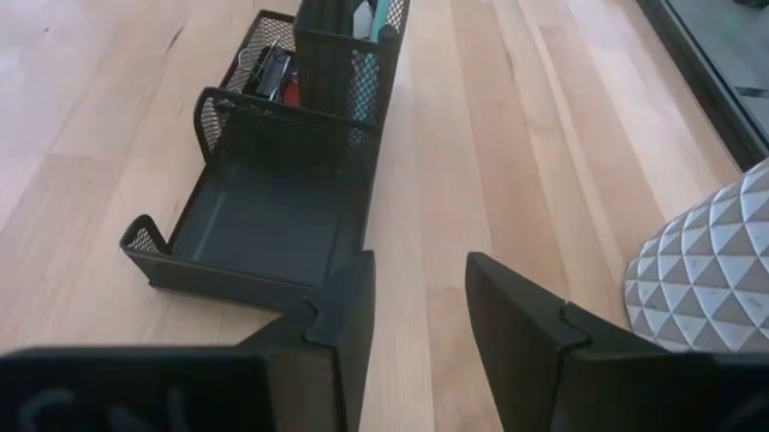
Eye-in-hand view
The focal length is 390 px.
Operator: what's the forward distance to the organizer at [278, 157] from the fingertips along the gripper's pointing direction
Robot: 6.1 inches.
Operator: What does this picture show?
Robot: It shows a black mesh desk organizer on a light wooden surface, with my dark gripper fingers in the foreground and part of a pale, triangle-patterned object on the right.
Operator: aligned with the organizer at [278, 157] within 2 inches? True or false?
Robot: False.
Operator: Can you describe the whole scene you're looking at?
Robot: I'm looking down at a light wooden surface with a black mesh organizer on it; its front tray is empty, and its back compartments hold a few small items. On the right is part of a white or silvery object with a raised triangular pattern, and a dark-edged panel is in the upper right corner. My two dark gripper fingers are open at the bottom of the view, with nothing between them.
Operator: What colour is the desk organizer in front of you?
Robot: Black
